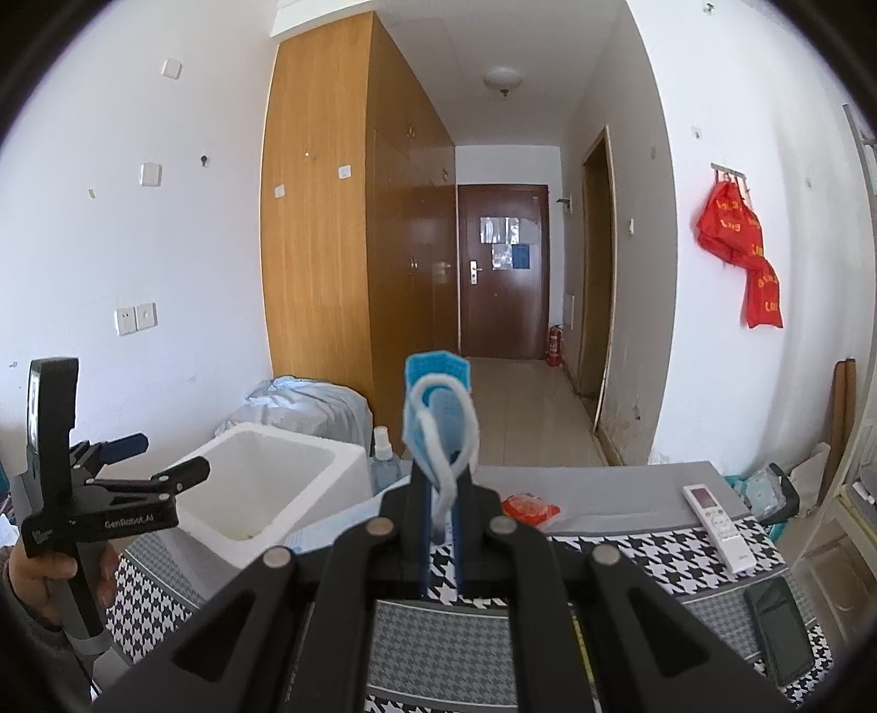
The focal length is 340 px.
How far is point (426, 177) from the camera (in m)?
2.202
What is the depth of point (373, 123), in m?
1.221
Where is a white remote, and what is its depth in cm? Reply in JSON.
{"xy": [707, 513], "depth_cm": 33.3}
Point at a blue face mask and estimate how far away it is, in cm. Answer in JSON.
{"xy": [452, 436], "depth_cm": 9.7}
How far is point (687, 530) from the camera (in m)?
0.337
